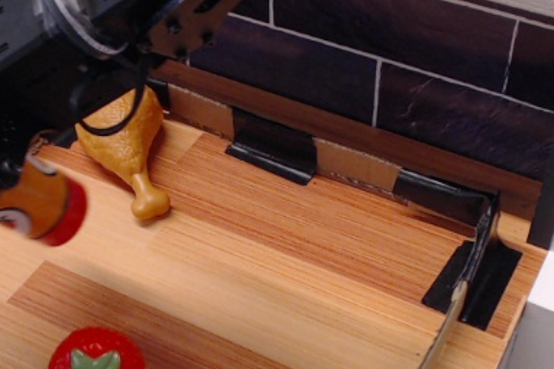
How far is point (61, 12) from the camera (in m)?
0.282
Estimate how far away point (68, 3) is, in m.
0.286
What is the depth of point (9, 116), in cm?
31.0
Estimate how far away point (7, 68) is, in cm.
29.8
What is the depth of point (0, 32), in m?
0.300
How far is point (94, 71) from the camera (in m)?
0.310
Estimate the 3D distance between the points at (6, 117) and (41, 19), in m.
0.039
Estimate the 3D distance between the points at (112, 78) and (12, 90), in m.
0.035
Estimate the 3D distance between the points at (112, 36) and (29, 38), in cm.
2.7
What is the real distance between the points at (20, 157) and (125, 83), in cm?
4.6
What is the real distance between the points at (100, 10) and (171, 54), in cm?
3.7
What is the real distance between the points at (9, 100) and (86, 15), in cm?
4.8
